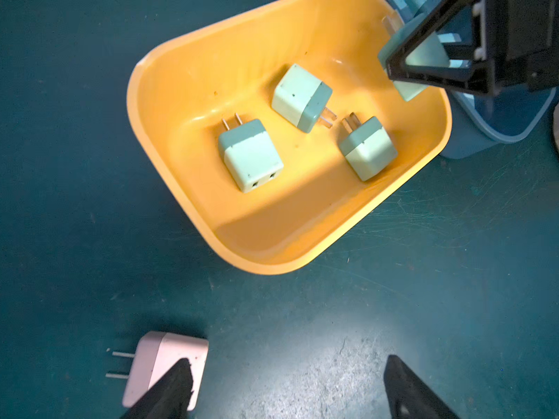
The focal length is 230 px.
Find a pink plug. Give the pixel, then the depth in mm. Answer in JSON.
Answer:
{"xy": [167, 348], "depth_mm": 155}

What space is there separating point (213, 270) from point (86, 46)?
207mm

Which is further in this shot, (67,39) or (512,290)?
(512,290)

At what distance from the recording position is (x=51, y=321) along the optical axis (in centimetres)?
16.5

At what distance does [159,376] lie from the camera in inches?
5.90

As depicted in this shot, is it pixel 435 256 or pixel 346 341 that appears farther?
pixel 435 256

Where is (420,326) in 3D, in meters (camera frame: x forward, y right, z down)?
(0.226, 0.143, 0.111)

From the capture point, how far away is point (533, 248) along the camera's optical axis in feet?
0.927

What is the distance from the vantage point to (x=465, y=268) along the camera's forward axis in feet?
0.829

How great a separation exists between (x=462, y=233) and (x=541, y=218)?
0.140 metres

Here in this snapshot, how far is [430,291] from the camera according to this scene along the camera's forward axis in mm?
236

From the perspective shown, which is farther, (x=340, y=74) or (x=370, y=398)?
(x=340, y=74)

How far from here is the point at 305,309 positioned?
205 mm

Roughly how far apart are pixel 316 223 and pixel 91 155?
0.626 ft

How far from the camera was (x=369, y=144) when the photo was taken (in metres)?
0.221

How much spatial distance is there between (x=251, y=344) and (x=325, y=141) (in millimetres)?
189

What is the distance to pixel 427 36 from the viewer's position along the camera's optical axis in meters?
0.164

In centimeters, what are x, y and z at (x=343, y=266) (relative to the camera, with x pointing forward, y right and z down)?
(22.1, 6.2, 5.2)
